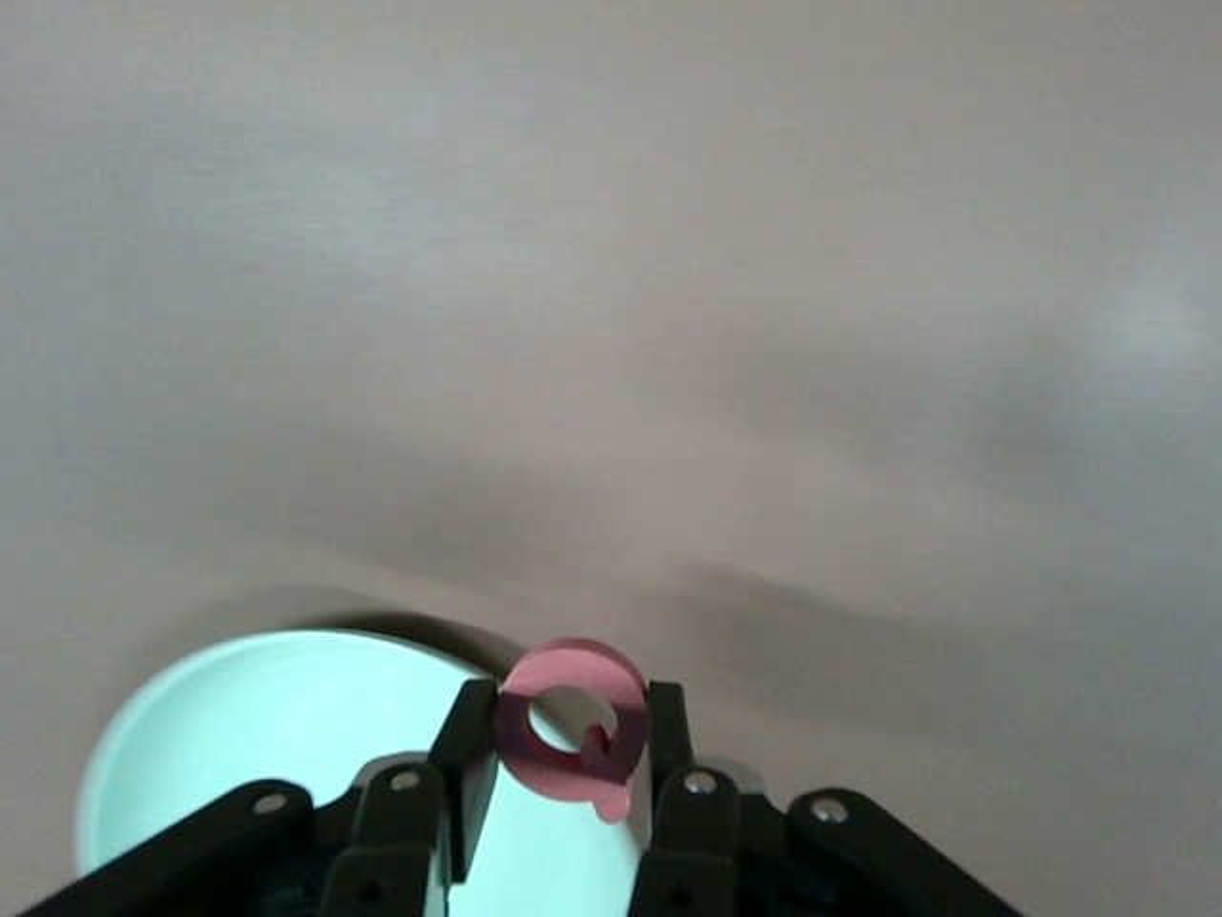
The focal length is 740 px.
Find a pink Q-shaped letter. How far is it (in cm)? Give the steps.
Pixel: (596, 774)
Edge pixels: (552, 796), (591, 641)
Size in pixels = sqrt((591 - 552)^2 + (796 - 641)^2) = 160 px
Physical size: about 3.3 cm
Distance from the camera = focal length * physical size / size in pixels = 740 * 3.3 / 160 = 15.3 cm
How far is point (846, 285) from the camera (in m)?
0.217
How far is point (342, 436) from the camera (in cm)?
24.6
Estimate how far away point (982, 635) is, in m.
0.234
